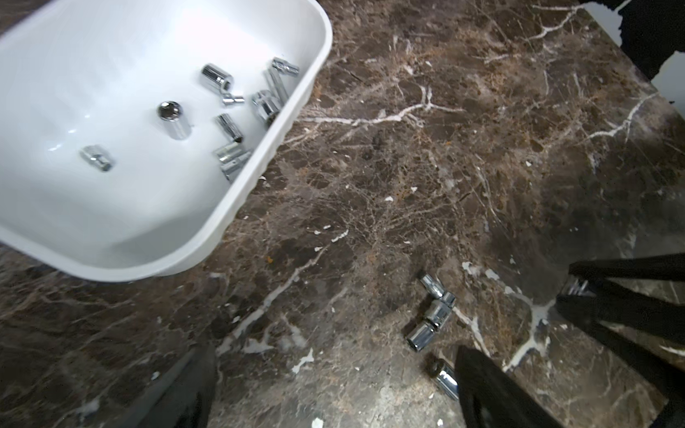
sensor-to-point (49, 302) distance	0.178 m.
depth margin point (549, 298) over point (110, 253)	0.076 m.
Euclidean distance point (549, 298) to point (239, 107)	0.329 m.
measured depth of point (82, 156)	0.201 m.
